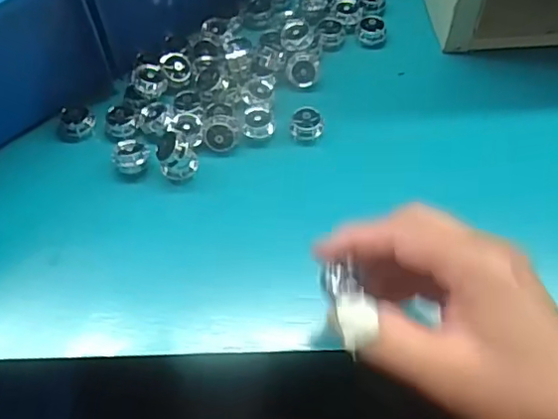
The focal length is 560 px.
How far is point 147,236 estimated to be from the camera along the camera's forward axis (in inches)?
14.19

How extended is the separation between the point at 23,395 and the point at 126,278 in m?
0.232

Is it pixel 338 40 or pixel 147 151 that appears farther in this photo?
pixel 338 40

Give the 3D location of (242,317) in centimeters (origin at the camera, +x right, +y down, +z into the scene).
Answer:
(-2.2, 6.4, 33.5)

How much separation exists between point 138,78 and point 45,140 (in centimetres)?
8.1

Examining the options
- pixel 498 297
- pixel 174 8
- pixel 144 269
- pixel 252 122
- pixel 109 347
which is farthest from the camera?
pixel 174 8

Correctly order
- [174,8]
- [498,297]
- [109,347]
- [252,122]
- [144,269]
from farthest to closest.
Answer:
[174,8], [252,122], [144,269], [109,347], [498,297]

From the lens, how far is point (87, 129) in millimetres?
403

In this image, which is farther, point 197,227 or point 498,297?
point 197,227

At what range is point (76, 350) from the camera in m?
0.306

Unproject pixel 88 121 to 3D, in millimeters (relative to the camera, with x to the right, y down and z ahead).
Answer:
(-136, -63, 402)

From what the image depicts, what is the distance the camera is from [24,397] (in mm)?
490

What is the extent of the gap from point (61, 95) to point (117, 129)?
5.2cm

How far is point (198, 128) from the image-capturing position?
0.393m

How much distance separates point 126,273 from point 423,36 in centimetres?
30.7

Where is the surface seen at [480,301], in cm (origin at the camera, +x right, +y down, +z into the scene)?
(8.4, 3.8, 23.3)

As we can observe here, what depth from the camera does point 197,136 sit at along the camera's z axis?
1.285ft

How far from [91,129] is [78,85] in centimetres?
3.7

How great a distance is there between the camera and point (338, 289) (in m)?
0.261

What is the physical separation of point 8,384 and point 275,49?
373 mm

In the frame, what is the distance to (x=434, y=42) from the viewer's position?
1.524 feet

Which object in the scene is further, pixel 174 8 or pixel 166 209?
pixel 174 8

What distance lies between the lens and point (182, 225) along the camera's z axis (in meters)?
0.366
